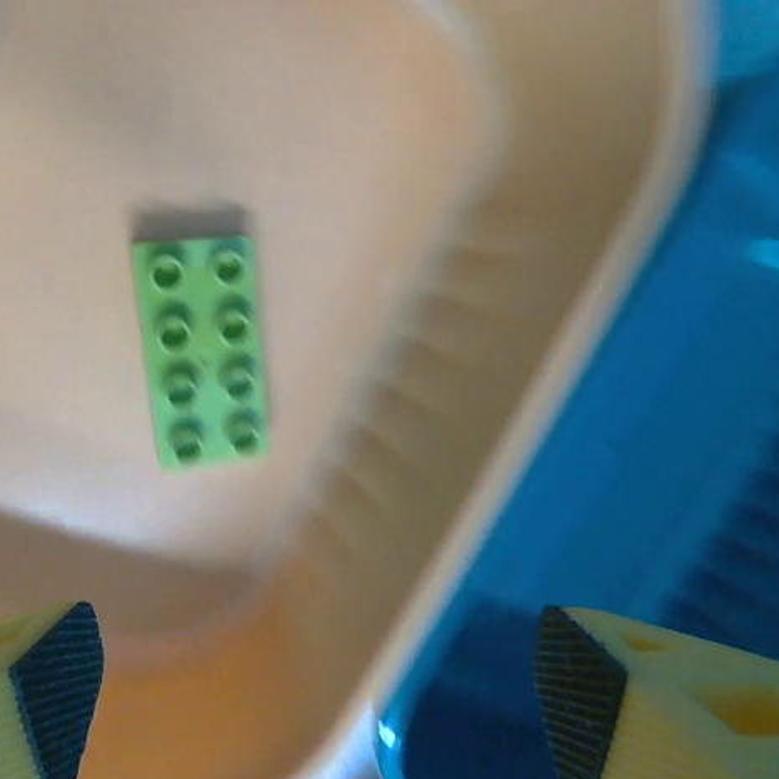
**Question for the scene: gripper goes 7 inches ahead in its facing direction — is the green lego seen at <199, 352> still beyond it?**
No

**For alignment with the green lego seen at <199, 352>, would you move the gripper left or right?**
Looks like left.

